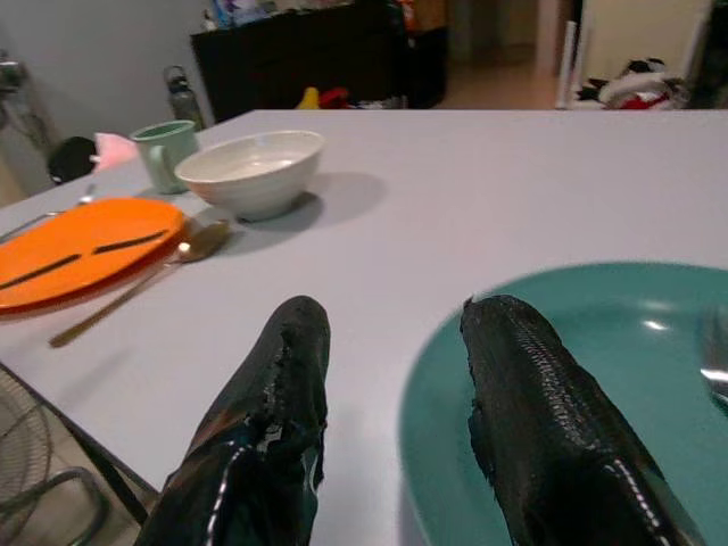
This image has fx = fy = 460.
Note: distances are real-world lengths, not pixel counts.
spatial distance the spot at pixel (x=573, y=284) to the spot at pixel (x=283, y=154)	0.386 m
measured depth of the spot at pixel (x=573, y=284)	0.259 m
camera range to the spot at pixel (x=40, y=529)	0.959 m
